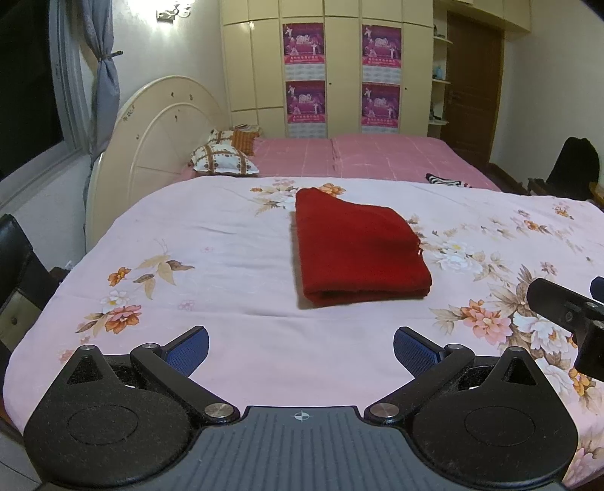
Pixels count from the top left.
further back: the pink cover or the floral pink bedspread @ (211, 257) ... the pink cover
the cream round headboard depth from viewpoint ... 1.244 m
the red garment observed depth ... 0.474 m
